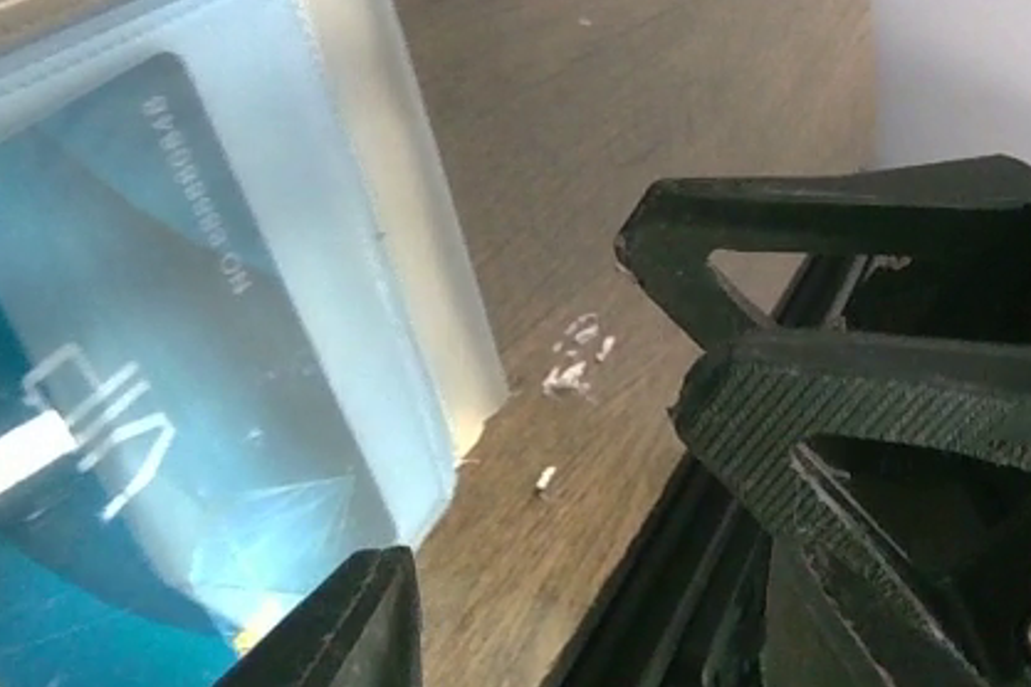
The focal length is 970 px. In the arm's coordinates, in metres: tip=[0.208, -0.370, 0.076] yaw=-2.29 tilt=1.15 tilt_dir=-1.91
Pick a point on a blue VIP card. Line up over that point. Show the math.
Blue VIP card: at (60, 391)
Going straight down, the gripper lands at: (179, 517)
Offset right in the picture ≈ -0.015 m
Offset up in the picture ≈ 0.019 m
Picture right, in the arm's axes = (cos(yaw), sin(yaw)) = (cos(-2.29), sin(-2.29)) = (-0.659, -0.752)
Picture up, in the arm's axes = (-sin(yaw), cos(yaw)) = (0.752, -0.659)
Move = offset right × picture right + offset up × picture up = -0.015 × (-0.659, -0.752) + 0.019 × (0.752, -0.659) = (0.024, -0.001) m
Target = tip + move = (0.208, -0.370) + (0.024, -0.001) = (0.232, -0.371) m
Length of the move = √(0.024² + (-0.001)²) = 0.024 m
Lined up before the move (within 0.02 m)? 0.024 ≥ 0.02, so no
